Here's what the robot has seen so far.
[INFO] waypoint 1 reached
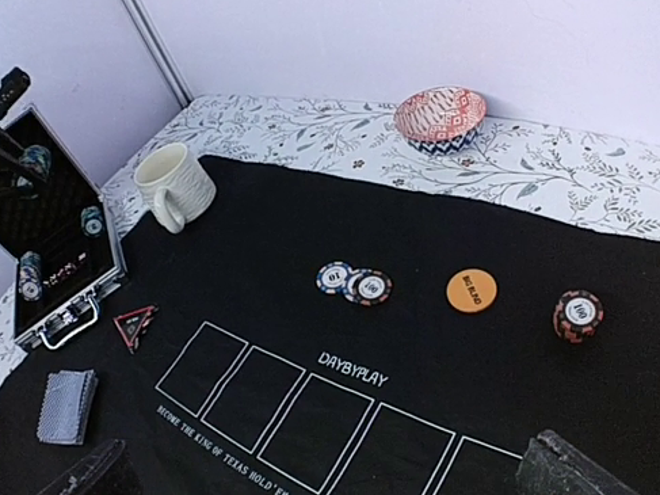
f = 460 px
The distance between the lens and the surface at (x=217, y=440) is 0.403m.
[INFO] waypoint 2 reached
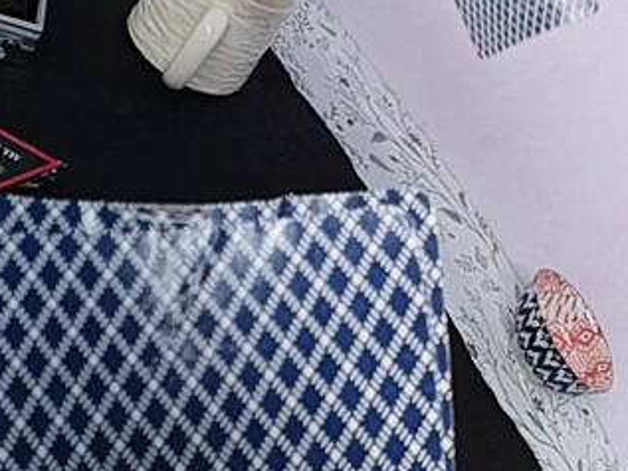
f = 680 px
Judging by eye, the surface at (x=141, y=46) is 0.455m from the camera.
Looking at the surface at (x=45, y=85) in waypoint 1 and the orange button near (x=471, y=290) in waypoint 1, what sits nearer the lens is the orange button near (x=471, y=290) in waypoint 1.
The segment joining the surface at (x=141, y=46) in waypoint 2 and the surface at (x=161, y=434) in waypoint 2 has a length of 0.436m.
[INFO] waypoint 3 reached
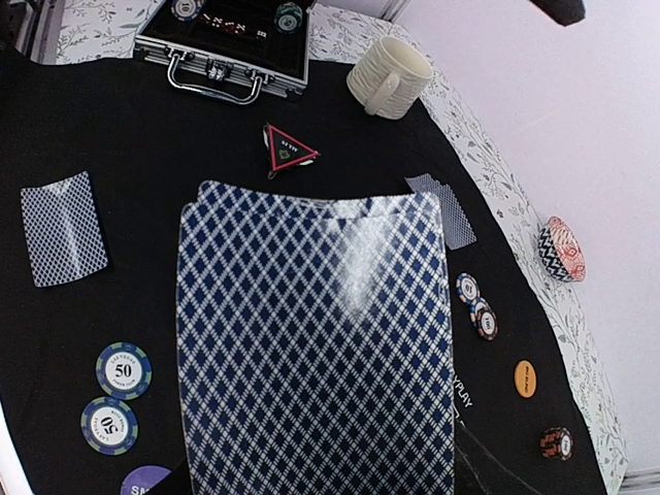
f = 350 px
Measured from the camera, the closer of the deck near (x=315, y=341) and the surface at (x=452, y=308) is the deck near (x=315, y=341).
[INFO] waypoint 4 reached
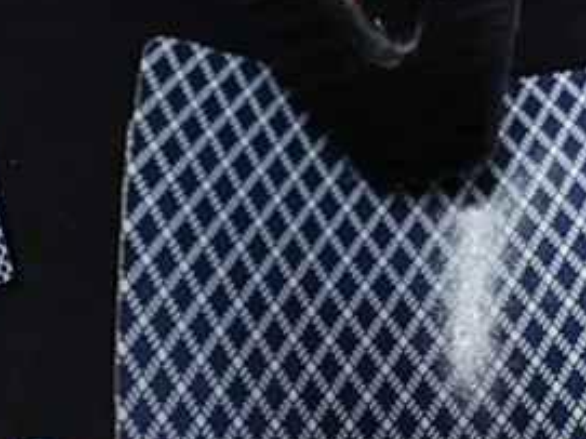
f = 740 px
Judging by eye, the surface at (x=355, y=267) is 0.075m from the camera.
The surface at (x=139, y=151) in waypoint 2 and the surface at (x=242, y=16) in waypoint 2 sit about 0.117m from each other.
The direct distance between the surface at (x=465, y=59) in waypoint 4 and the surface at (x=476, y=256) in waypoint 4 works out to 0.021m.
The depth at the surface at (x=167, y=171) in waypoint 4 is 0.076m.
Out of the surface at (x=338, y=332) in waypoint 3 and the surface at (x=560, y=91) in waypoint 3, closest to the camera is the surface at (x=338, y=332) in waypoint 3.
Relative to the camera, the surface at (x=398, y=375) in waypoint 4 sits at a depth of 0.072m.
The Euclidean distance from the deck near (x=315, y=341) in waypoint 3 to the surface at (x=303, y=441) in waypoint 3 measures 0.021m.
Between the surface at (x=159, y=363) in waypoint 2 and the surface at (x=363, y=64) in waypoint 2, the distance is 0.677m.
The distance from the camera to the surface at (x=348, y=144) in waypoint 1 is 0.649m.
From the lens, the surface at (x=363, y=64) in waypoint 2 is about 0.708m away.
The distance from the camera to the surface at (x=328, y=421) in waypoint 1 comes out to 0.386m.
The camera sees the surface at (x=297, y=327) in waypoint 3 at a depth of 0.070m.
